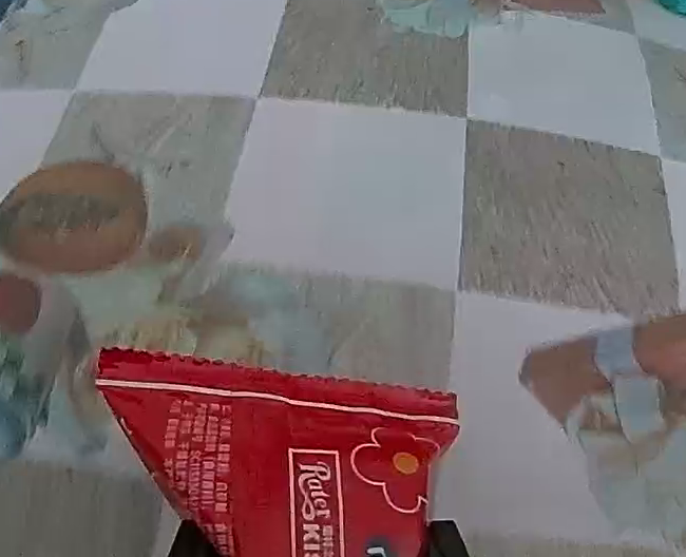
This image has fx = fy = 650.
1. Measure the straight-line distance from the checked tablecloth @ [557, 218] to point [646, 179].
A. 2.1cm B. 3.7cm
B. 3.7cm
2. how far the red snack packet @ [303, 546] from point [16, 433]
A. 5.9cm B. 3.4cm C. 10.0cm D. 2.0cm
C. 10.0cm
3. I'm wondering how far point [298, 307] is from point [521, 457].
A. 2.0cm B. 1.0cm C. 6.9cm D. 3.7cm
C. 6.9cm
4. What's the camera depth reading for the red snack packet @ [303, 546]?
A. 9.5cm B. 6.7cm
A. 9.5cm
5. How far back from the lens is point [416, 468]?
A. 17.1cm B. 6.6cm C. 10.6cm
C. 10.6cm
